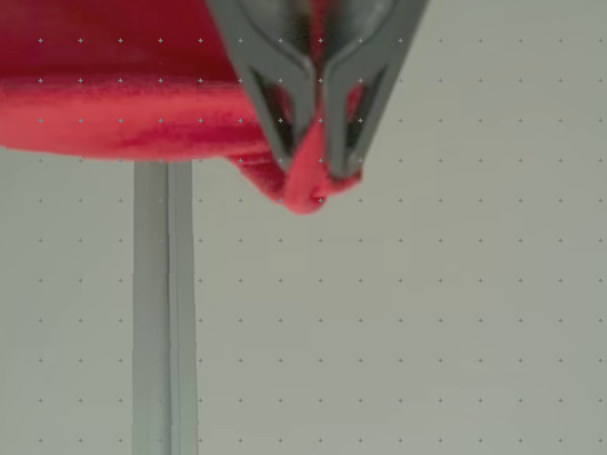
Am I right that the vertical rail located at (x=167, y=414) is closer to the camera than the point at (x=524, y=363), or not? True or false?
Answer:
False
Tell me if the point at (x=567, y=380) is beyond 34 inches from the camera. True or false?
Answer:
False
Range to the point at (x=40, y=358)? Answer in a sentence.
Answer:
The estimated depth of the point at (x=40, y=358) from the camera is 23.0 inches.
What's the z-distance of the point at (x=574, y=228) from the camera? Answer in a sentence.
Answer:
The depth of the point at (x=574, y=228) is 17.8 inches.
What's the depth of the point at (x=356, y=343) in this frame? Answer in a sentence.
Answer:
In this image, the depth of the point at (x=356, y=343) is roughly 19.8 inches.
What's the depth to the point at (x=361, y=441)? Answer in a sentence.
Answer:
The distance between the lens and the point at (x=361, y=441) is 19.3 inches.
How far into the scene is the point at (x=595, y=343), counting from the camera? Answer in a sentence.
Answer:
In camera coordinates, the point at (x=595, y=343) has a depth of 17.2 inches.
